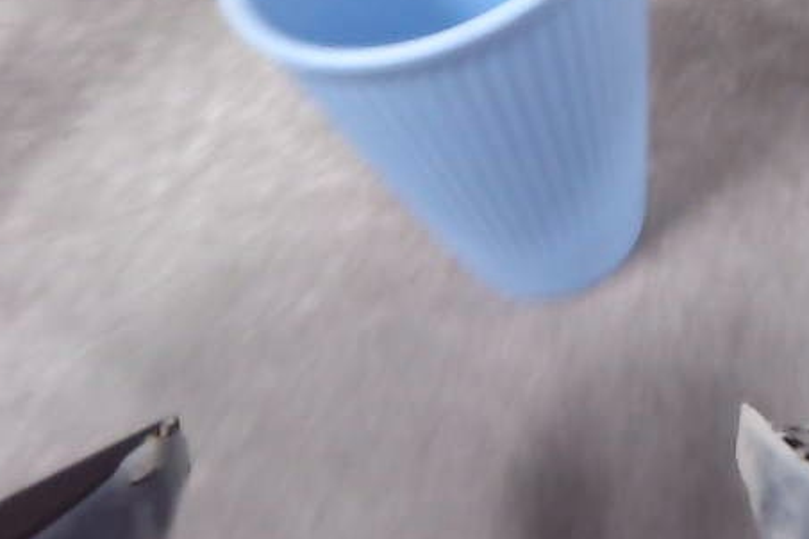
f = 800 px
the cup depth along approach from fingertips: 2.0 cm.
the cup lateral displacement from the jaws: Left 0.2 cm.
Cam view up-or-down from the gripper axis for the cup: Up.
